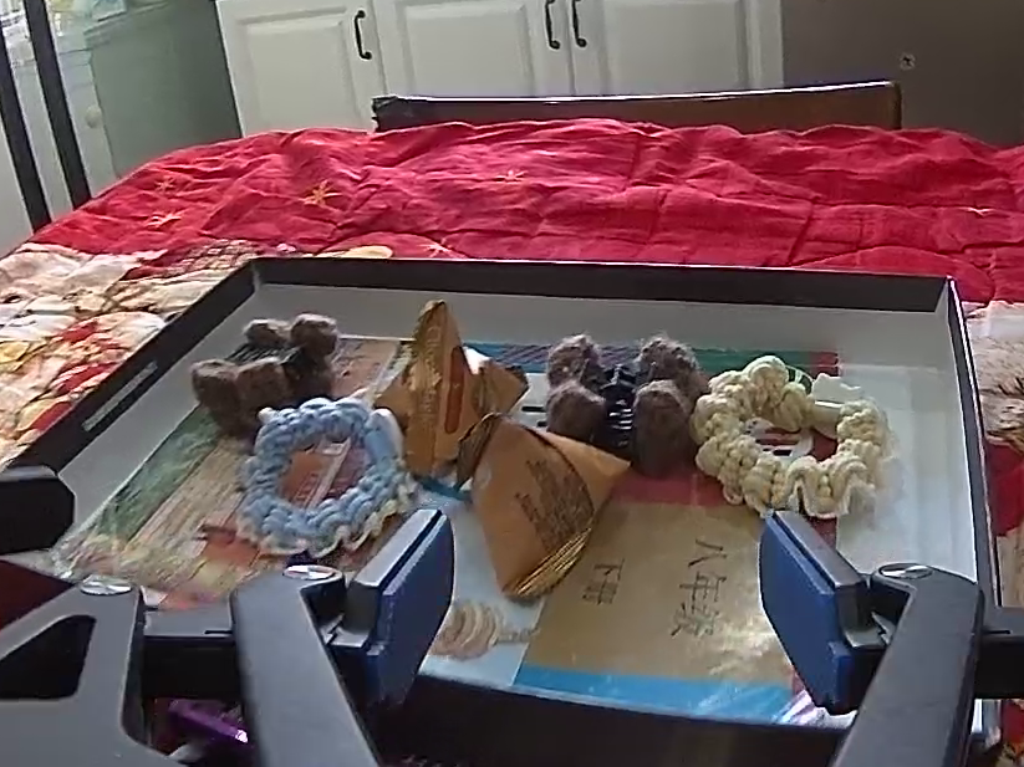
[INFO] width of the cream scrunchie at (764, 393) in scene: 2.5 in
[INFO] sensor-to-blue scrunchie at (274, 522) distance: 11.1 in
[INFO] the cream scrunchie at (764, 393) range from camera: 12.2 in
